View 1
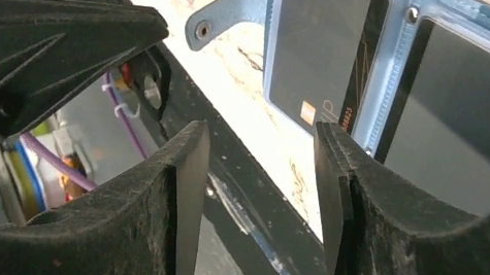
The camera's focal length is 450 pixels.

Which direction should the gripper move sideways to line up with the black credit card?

right

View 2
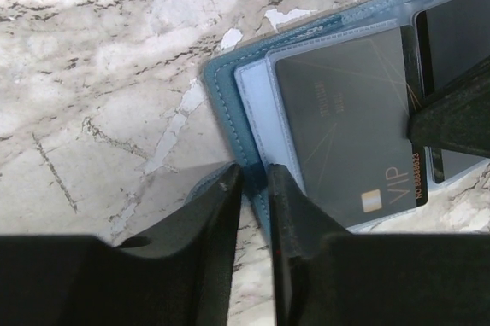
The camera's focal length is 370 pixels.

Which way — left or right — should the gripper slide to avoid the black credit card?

left

